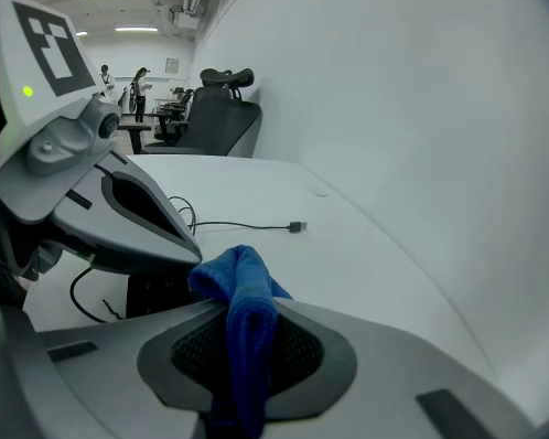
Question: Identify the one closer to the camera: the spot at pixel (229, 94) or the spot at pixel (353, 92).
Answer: The spot at pixel (353, 92) is the nearer one.

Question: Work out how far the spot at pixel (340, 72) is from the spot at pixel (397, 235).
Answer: Estimated: 18.4 inches.

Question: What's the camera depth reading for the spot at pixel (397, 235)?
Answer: Approximately 13.4 inches.

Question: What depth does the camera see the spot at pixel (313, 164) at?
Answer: Maybe 21.0 inches.

